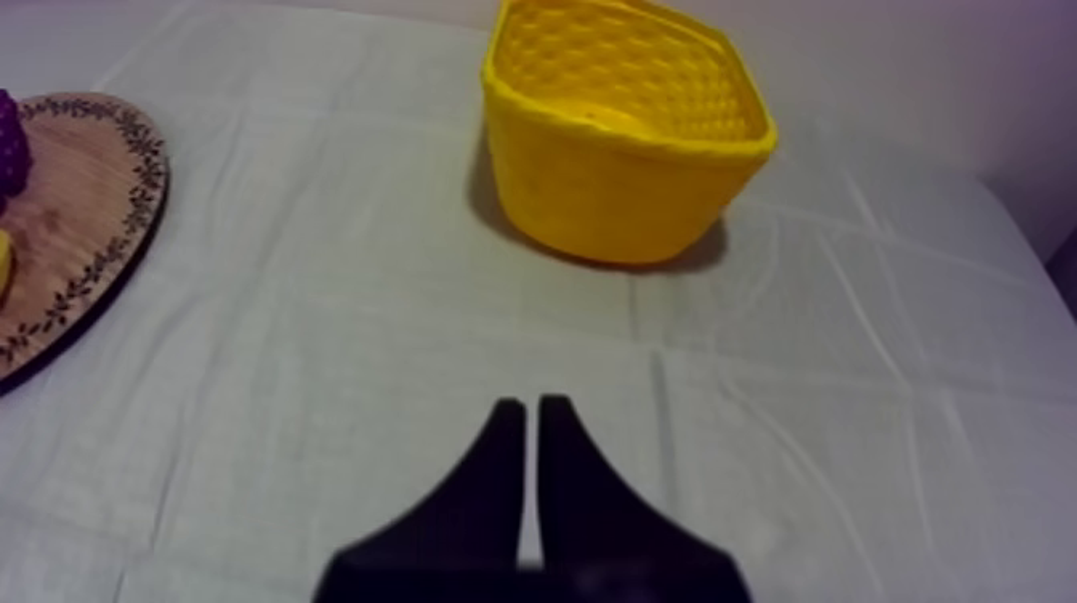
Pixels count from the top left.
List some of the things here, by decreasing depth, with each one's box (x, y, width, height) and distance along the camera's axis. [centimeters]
yellow object: [482, 0, 295, 263]; 33.1 cm
round wooden board: [0, 93, 168, 302]; 31.6 cm

